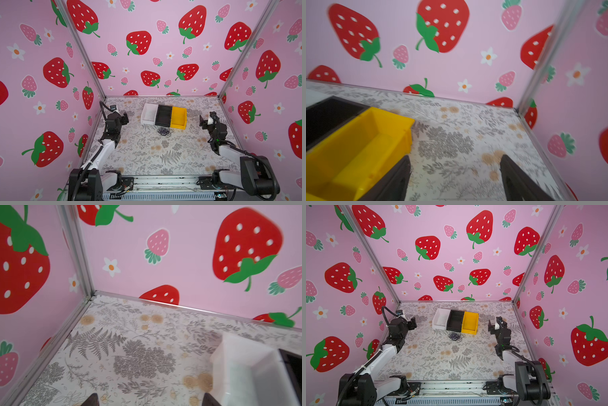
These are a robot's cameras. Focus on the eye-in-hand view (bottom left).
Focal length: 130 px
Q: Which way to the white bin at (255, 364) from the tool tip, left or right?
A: right
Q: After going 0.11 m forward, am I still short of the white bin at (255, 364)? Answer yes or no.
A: yes
